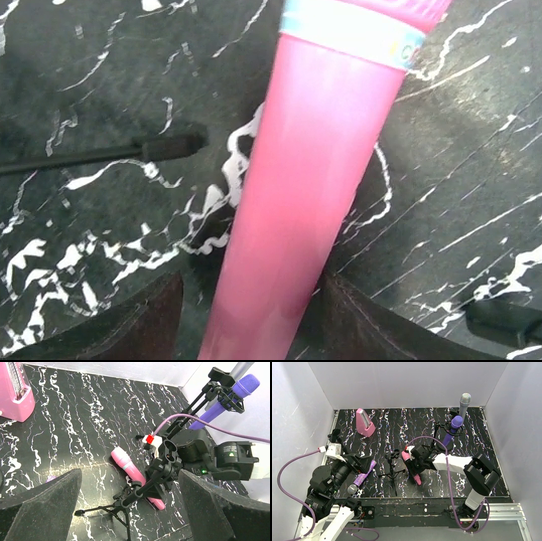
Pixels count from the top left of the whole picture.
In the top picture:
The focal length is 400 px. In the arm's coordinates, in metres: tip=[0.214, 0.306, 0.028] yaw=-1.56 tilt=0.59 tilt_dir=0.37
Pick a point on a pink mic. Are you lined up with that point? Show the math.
Pink mic: pixel (303, 205)
Going straight down, the gripper lands at: (249, 280)
Gap right in the image ~ 0.021 m
Gap up in the image ~ 0.036 m
Image right, in the arm's axes = (cos(yaw), sin(yaw)) = (cos(-1.56), sin(-1.56)) = (0.011, -1.000)
Image up, in the arm's axes = (-sin(yaw), cos(yaw)) = (1.000, 0.011)
Move = gap right * image right + gap up * image up = 0.021 * (0.011, -1.000) + 0.036 * (1.000, 0.011) = (0.036, -0.021) m
Target = tip + move = (0.214, 0.306) + (0.036, -0.021) = (0.250, 0.285) m
Length of the move = sqrt(0.036**2 + (-0.021)**2) = 0.042 m
Lined up (within 0.02 m)? 0.042 >= 0.02, so no
